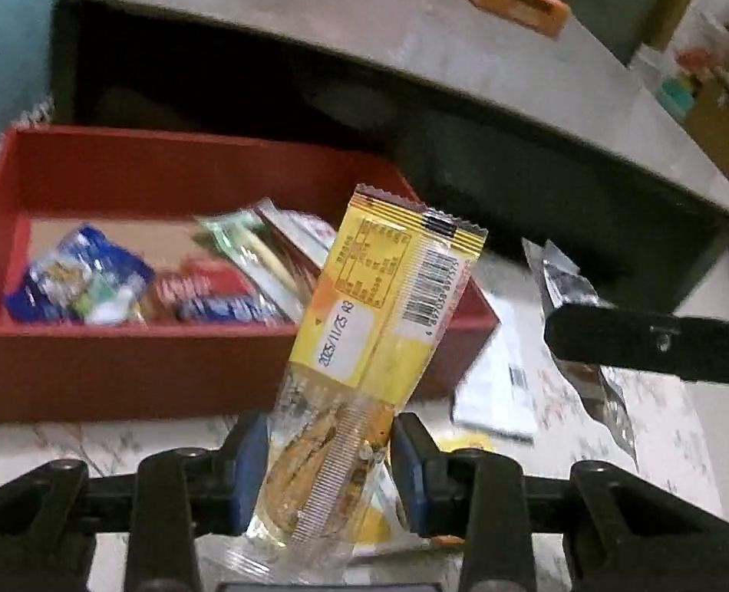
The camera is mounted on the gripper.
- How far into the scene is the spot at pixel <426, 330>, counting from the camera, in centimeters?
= 16.4
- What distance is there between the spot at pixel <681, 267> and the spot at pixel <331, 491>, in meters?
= 0.487
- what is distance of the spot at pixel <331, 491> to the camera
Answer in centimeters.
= 15.6
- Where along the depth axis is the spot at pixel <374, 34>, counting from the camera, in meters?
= 0.420
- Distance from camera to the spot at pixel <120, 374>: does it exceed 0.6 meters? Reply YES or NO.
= NO
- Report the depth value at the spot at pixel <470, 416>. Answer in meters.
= 0.355
